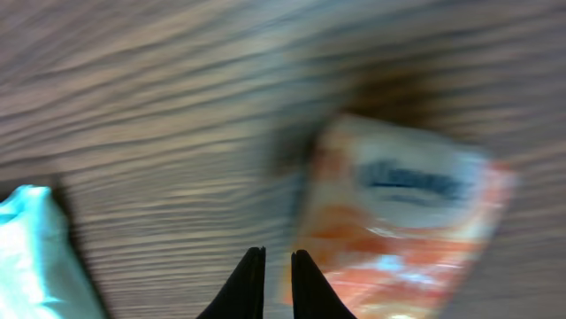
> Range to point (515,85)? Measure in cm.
9.1 centimetres
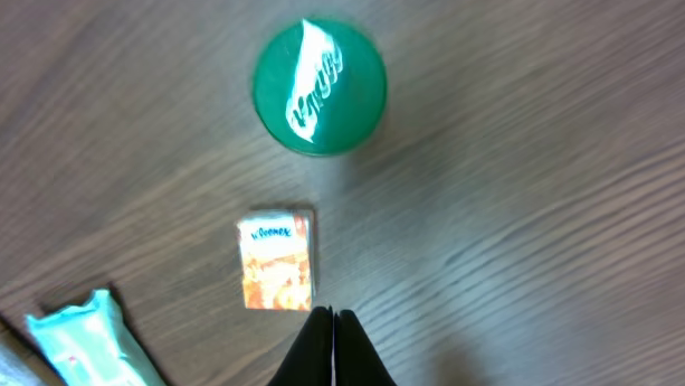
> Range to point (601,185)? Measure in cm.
26.2 centimetres
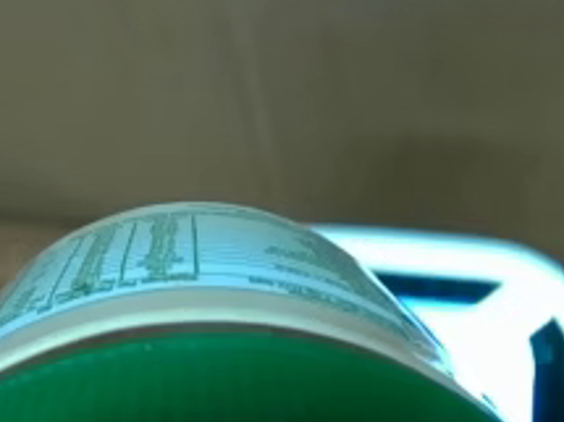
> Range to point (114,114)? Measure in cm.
25.0 centimetres
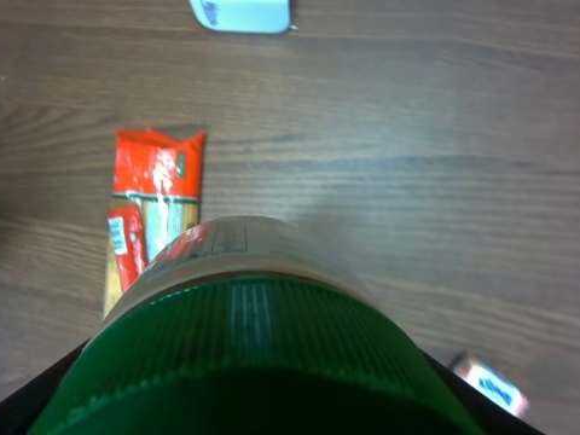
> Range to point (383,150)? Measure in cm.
36.2 centimetres
